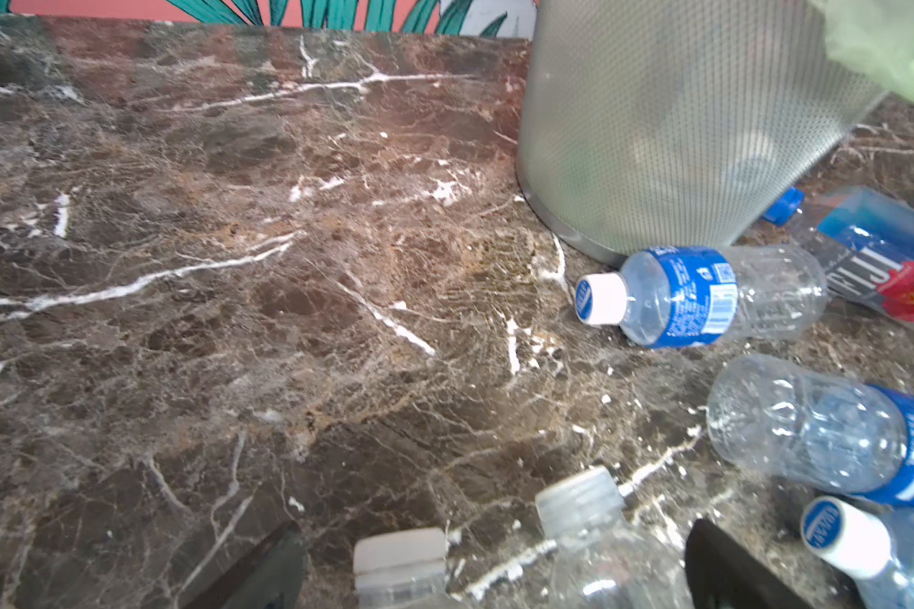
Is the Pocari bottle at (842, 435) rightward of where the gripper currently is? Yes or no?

yes

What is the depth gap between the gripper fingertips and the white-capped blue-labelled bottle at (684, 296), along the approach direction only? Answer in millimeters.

150 mm

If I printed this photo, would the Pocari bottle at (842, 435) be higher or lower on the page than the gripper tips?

higher

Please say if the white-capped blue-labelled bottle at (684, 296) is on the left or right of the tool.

right

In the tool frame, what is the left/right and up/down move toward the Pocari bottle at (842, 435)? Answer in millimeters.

right: 186 mm, down: 55 mm

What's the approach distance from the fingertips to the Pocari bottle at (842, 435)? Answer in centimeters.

9.2 cm

